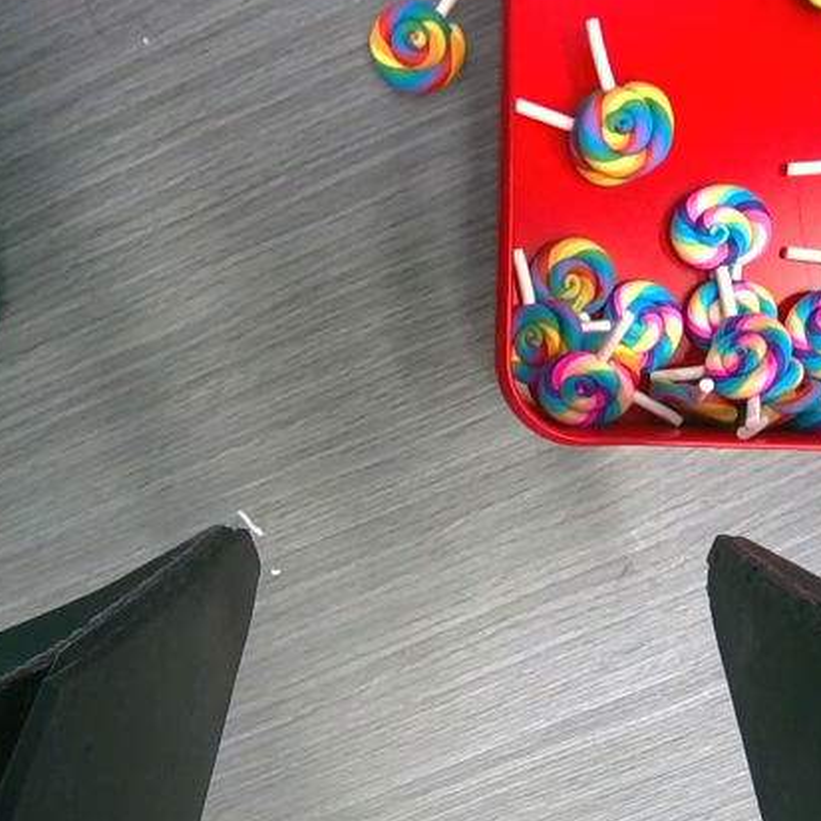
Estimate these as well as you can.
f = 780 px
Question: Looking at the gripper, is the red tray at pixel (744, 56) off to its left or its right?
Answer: Right.

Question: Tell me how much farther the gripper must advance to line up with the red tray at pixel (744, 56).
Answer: About 150 mm.

